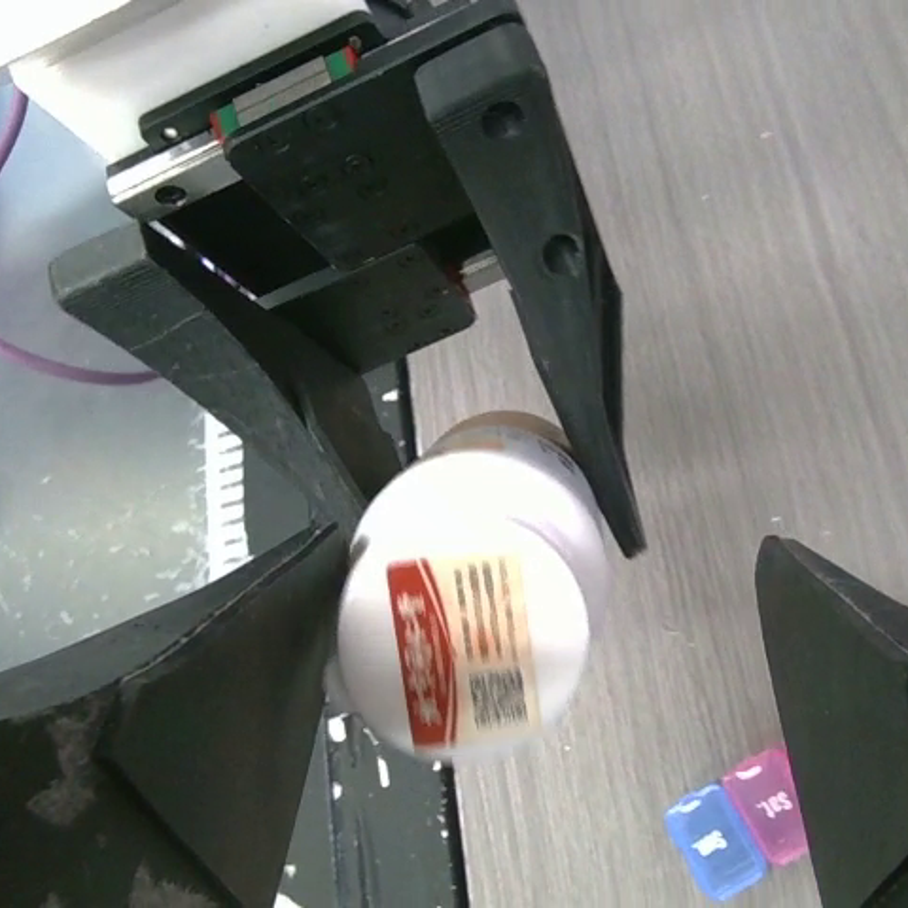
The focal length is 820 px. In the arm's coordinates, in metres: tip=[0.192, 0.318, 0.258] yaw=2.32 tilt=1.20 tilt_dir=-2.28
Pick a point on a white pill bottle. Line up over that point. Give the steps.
White pill bottle: pixel (477, 591)
Spot straight below the gripper: (546, 549)
Gap right in the picture ≈ -0.005 m
Gap up in the picture ≈ -0.010 m
Picture right, in the arm's axes = (cos(yaw), sin(yaw)) = (cos(2.32), sin(2.32)) = (-0.681, 0.732)
Picture up, in the arm's axes = (-sin(yaw), cos(yaw)) = (-0.732, -0.681)
Move = gap right × picture right + gap up × picture up = -0.005 × (-0.681, 0.732) + (-0.010) × (-0.732, -0.681) = (0.011, 0.003) m
Target = tip + move = (0.192, 0.318) + (0.011, 0.003) = (0.203, 0.321) m
Length of the move = √(0.011² + 0.003²) = 0.011 m
Lined up to begin with (within 0.02 m)? 0.011 < 0.02, so yes
